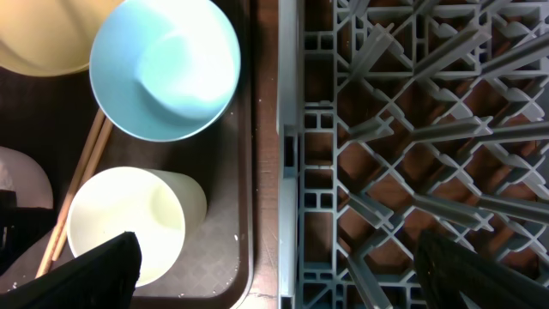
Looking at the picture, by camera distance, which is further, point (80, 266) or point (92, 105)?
point (92, 105)

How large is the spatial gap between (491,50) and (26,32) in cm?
42.3

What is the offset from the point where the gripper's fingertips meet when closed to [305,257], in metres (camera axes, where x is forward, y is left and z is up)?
(0.147, -0.030, -0.055)

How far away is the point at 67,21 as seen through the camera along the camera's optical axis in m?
0.27

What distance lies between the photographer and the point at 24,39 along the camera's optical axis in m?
0.27

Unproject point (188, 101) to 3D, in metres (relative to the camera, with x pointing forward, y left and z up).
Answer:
(0.252, 0.076, 0.047)

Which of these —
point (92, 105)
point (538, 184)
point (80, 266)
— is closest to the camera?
point (80, 266)

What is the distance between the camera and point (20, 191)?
233 mm

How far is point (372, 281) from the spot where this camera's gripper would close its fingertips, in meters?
0.13

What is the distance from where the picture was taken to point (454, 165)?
0.22m

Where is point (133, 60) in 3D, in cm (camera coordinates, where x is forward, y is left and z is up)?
(24.0, 12.0, 8.1)

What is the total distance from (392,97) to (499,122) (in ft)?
0.29

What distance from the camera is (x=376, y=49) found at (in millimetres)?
169

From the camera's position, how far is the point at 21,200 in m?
0.23

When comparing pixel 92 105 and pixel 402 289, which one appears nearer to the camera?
pixel 402 289

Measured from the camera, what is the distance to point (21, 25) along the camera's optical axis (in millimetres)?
267

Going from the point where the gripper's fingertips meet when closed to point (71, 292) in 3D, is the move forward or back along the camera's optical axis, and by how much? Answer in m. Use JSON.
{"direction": "back", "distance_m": 0.031}

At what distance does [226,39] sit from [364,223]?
0.632 feet

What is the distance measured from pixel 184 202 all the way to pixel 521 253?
272mm

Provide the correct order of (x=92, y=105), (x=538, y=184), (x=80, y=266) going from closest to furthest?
(x=80, y=266), (x=538, y=184), (x=92, y=105)

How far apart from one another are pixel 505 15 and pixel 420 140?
129 millimetres

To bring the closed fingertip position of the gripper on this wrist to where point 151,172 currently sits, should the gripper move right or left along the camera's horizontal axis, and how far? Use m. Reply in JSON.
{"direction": "left", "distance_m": 0.076}

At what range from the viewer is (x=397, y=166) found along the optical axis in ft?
0.79

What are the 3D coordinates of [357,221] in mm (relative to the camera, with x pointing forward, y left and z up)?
(242, -74, -59)

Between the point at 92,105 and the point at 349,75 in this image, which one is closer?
the point at 349,75

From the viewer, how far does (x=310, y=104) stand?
9.19 inches

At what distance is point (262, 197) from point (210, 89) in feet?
0.35
